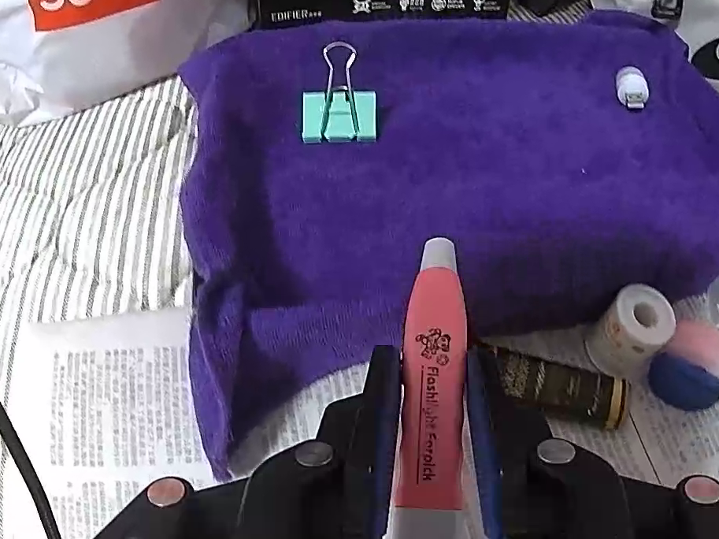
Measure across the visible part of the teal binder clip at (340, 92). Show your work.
Physical size ≈ 4.0 cm
Opposite edges: (302, 92), (374, 92)
Apparent size = 374 − 302 = 72 px
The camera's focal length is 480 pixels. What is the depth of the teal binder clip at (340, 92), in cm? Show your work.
Depth = focal length × physical size / apparent size = 480 × 4.0 / 72 = 26.7 cm
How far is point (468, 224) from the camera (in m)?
0.235
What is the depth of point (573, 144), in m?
0.283
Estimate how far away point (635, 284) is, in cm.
18.9
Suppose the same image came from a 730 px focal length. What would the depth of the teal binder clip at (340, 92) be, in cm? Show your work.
Depth = focal length × physical size / apparent size = 730 × 4.0 / 72 = 40.6 cm
